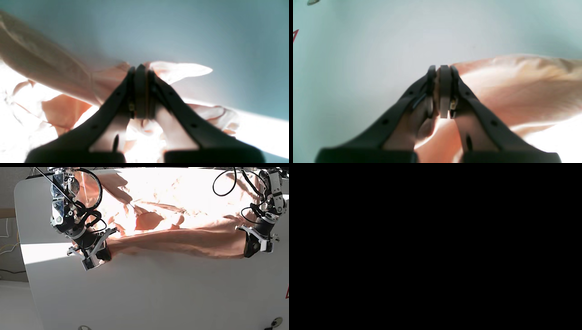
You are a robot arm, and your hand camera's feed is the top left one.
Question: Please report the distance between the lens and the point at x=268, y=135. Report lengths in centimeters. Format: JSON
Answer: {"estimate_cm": 19.9}

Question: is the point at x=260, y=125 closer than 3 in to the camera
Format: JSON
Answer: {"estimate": false}

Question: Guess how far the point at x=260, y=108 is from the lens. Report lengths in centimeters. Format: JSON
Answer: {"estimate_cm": 20.1}

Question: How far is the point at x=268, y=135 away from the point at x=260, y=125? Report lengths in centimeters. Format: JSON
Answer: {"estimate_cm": 2.2}

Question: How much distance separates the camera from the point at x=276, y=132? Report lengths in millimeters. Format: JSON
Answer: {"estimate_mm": 198}

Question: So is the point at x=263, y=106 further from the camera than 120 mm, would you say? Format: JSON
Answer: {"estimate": true}

